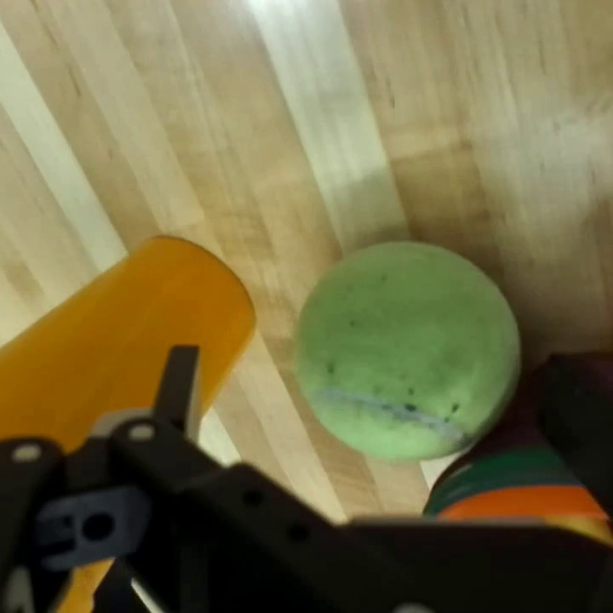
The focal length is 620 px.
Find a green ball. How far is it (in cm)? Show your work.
Position in the image: (407, 349)
Edges: (294, 351), (520, 351)
Apparent span = 520 - 294 = 226 px
True span ~ 6.0 cm
Depth = focal length * true span / apparent span = 620 * 6.0 / 226 = 16.5 cm
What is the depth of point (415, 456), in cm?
16.8
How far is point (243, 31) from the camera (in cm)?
18.4
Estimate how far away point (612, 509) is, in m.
0.131
